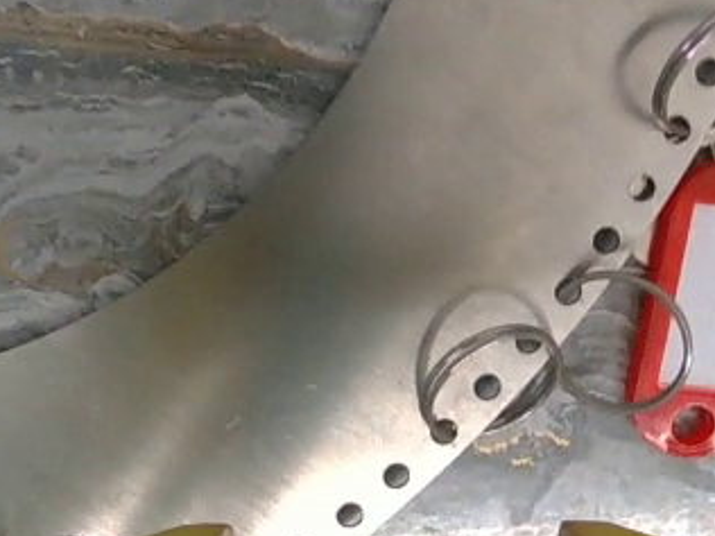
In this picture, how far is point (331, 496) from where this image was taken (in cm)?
14.1

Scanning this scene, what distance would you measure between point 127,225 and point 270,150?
0.076 ft

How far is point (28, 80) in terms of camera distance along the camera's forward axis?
0.403 feet

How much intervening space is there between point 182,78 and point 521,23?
5.0 cm

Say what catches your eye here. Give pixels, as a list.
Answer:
- keyring [431,378]

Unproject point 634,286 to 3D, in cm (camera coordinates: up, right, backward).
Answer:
(-0.3, 4.3, -13.7)

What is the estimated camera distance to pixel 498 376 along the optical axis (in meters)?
0.139

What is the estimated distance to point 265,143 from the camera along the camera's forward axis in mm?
128

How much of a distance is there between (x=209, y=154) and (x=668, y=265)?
7.2 cm

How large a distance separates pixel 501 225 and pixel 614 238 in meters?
0.019

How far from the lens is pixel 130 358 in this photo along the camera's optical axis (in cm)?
13.3

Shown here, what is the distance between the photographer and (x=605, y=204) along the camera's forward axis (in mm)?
135

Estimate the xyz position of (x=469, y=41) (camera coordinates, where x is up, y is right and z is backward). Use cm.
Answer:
(3.3, 1.6, -12.8)

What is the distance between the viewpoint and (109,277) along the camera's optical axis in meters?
0.130

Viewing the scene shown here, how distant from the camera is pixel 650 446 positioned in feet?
0.478
